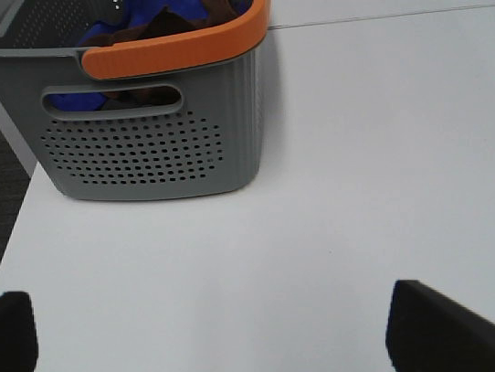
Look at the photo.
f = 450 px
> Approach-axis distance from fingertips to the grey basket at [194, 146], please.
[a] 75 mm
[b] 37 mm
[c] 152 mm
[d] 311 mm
d
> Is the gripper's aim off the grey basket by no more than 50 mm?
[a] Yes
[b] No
a
